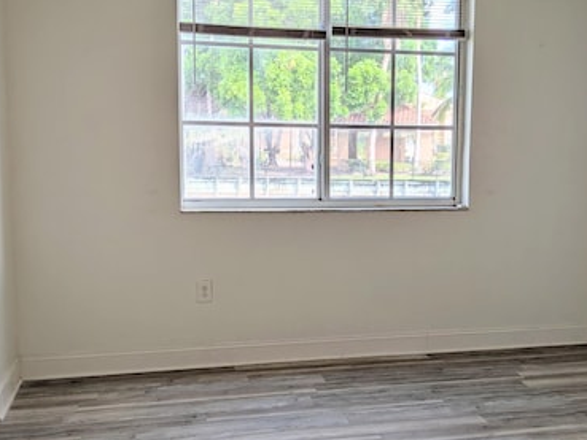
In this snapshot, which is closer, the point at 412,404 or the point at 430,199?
the point at 412,404

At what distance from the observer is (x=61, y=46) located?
3527 millimetres

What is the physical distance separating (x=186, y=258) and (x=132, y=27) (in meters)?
1.24

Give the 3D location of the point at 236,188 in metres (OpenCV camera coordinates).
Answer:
(-0.32, -0.18, 3.82)

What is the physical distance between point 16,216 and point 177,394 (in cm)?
122

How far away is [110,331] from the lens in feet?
12.2

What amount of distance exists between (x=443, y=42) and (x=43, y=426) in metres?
2.91

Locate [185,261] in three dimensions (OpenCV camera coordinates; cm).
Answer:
(-59, 23, 374)

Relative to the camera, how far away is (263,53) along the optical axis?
378 centimetres

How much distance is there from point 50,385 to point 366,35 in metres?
2.53

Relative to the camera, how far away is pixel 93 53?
3.56 metres

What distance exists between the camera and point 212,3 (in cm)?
370

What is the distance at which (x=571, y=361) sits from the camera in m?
3.82

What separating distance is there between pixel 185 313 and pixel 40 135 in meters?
1.19

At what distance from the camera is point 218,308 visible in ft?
12.5

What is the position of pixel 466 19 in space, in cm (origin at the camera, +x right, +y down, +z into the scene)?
(102, -118, 392)

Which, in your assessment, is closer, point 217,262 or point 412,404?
point 412,404

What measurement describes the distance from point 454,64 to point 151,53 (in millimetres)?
1728

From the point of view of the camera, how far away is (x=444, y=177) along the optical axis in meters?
4.04

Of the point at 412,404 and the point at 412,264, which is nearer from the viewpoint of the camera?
the point at 412,404

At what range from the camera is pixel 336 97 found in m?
3.86
